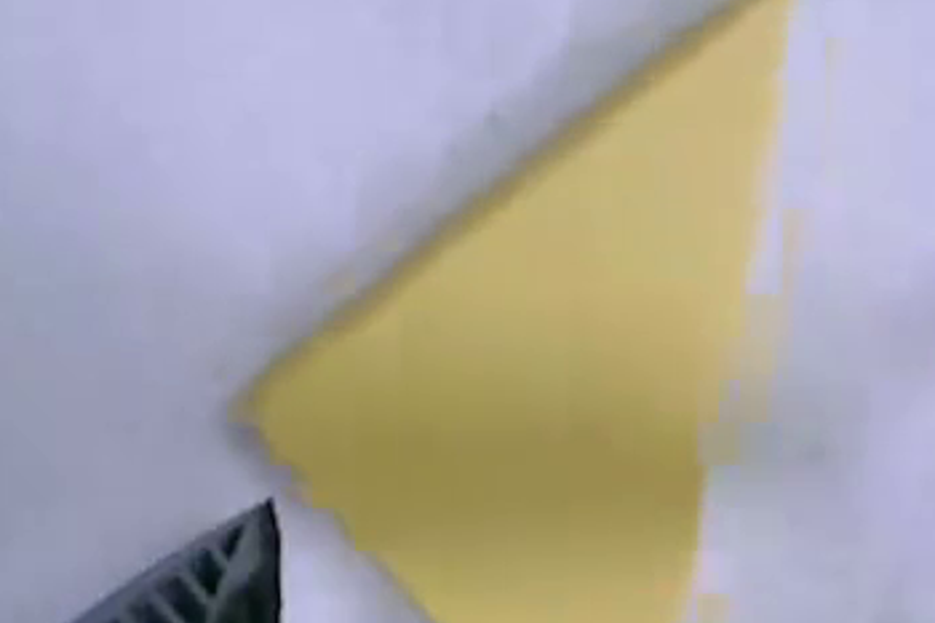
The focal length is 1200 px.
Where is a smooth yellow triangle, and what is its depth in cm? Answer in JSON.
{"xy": [495, 418], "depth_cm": 13.5}
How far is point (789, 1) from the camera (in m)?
0.12
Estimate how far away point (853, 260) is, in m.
0.13
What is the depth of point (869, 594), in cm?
14.1
